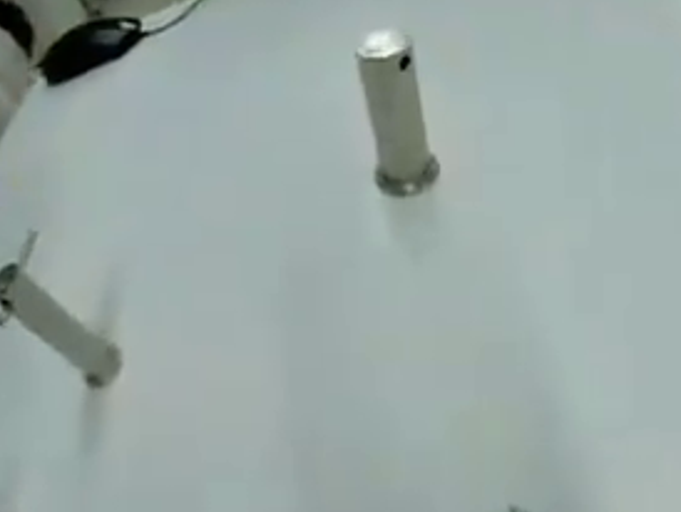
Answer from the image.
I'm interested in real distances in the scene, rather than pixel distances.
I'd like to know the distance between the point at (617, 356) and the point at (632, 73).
That's roughly 17.9 centimeters.
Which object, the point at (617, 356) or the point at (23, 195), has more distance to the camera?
I'd go with the point at (23, 195).
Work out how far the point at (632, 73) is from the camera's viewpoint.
Estimated at 24.4 centimeters.
